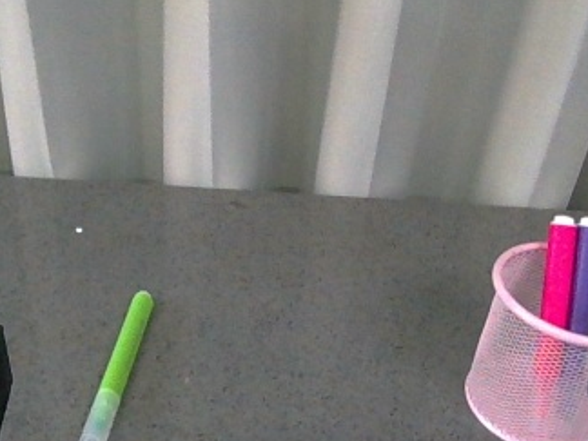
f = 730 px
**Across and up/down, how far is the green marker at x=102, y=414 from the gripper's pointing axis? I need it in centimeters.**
You'd move 8.4 cm to the left and 25.8 cm down.

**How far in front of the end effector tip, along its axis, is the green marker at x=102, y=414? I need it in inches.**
Around 9.4 in to go.

